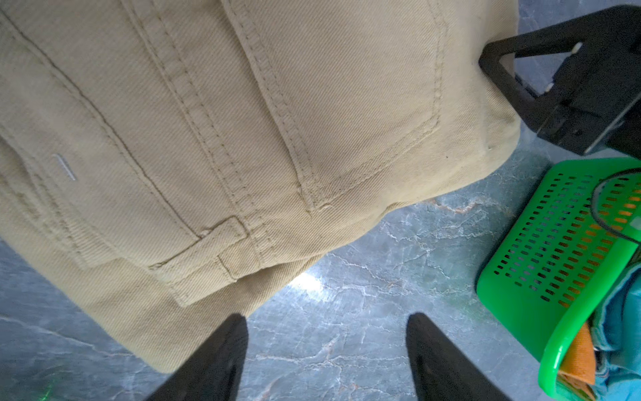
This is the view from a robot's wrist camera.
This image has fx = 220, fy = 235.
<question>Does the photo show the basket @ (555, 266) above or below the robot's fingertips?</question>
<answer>The basket @ (555, 266) appears above the robot's fingertips in the photo.</answer>
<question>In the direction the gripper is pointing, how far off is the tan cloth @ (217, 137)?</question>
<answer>Estimated 52 mm.</answer>
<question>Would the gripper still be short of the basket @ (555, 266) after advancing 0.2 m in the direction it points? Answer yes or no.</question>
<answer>No.</answer>
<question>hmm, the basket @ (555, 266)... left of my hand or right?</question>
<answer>Right, judging by the image.</answer>
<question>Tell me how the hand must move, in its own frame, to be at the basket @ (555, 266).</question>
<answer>In the end effector's own frame, reaching the basket @ (555, 266) takes a move of 240 mm to the right, 74 mm down and 112 mm forward.</answer>
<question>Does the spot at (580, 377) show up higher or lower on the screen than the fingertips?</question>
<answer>In the picture, the spot at (580, 377) appears lower than the fingertips.</answer>
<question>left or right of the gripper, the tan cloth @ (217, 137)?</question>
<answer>Left, judging by the image.</answer>
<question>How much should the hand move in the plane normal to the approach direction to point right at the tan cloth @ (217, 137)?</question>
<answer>Move the gripper 52 mm to the left and 62 mm up.</answer>
